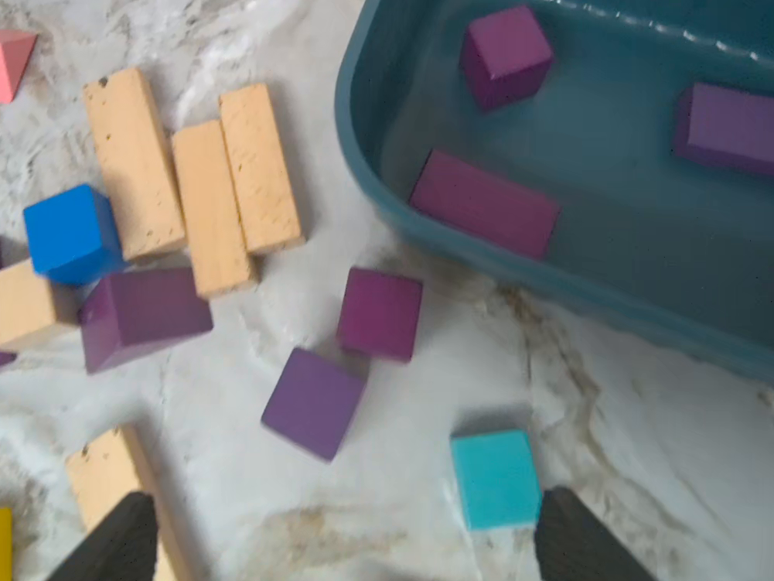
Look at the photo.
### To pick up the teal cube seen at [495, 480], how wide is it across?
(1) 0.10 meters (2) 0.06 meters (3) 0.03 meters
3

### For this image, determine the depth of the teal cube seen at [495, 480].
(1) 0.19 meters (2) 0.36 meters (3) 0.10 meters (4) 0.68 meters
1

